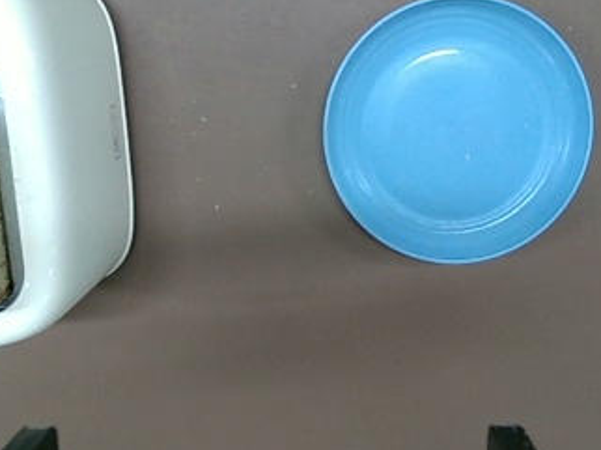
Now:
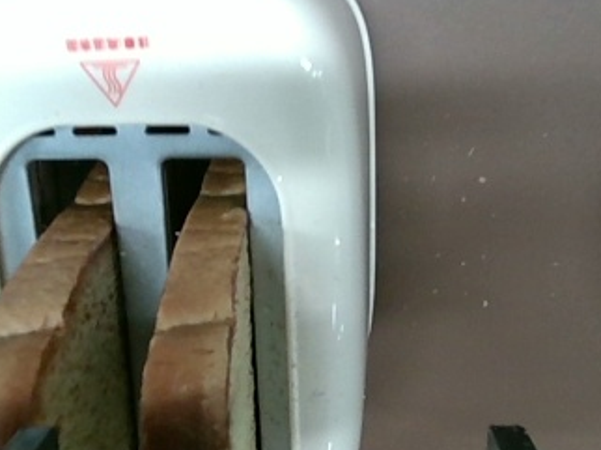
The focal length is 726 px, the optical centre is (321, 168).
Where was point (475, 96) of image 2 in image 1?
[193, 62]
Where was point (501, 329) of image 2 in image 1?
[230, 225]
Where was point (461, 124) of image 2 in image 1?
[186, 81]
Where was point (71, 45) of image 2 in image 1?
out of view
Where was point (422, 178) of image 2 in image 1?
[164, 120]
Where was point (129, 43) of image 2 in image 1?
out of view
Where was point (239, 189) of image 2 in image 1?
out of view
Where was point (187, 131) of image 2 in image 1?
out of view
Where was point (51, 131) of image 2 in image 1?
out of view
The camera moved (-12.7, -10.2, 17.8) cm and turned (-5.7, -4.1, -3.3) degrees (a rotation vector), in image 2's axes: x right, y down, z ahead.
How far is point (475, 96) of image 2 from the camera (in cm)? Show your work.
Same point in image 1: (193, 62)
Lens distortion: small
Without the rotation = (193, 62) rotated by (5.7, 4.1, 3.3) degrees = (252, -18)
Parallax in x = 252 - 475 = -223 px
Pixels from centre = 252 - 321 = -69 px
Depth = (focal length × move right - pixels from centre × move ahead) / parallax = (726 × (-12.7) - (-69) × 17.8) / (-223) = (-9220.2 - (-1228.2)) / (-223) = -7992 / (-223) = 35.8 cm
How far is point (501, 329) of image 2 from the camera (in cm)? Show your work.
Same point in image 1: (230, 225)
Lens distortion: small
Without the rotation = (230, 225) rotated by (5.7, 4.1, 3.3) degrees = (282, 149)
Parallax in x = 282 - 501 = -219 px
Pixels from centre = 282 - 321 = -39 px
Depth = (focal length × move right - pixels from centre × move ahead) / parallax = (726 × (-12.7) - (-39) × 17.8) / (-219) = (-9220.2 - (-694.2)) / (-219) = -8526 / (-219) = 38.9 cm
